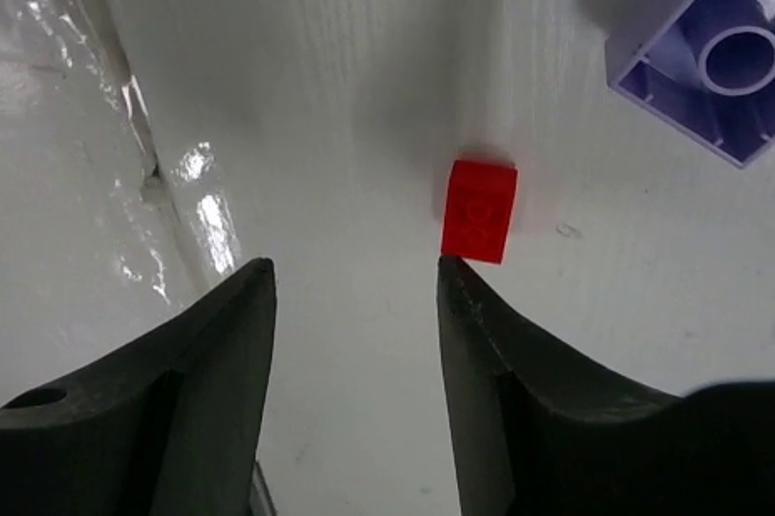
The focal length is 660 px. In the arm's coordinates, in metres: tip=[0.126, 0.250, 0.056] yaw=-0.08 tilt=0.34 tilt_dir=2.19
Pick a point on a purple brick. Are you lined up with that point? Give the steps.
Purple brick: pixel (740, 39)
Where the gripper would land: (387, 186)
Error right in the image ~ 0.069 m
Error up in the image ~ 0.055 m
Image right, in the arm's axes = (cos(yaw), sin(yaw)) = (cos(-0.08), sin(-0.08)) = (0.997, -0.080)
Image up, in the arm's axes = (-sin(yaw), cos(yaw)) = (0.080, 0.997)
Move = error right * image right + error up * image up = 0.069 * (0.997, -0.080) + 0.055 * (0.080, 0.997) = (0.073, 0.049) m
Goal = tip + move = (0.126, 0.250) + (0.073, 0.049) = (0.199, 0.299) m
Distance to move = sqrt(0.073**2 + 0.049**2) = 0.088 m
Lined up (within 0.02 m)? 0.088 >= 0.02, so no
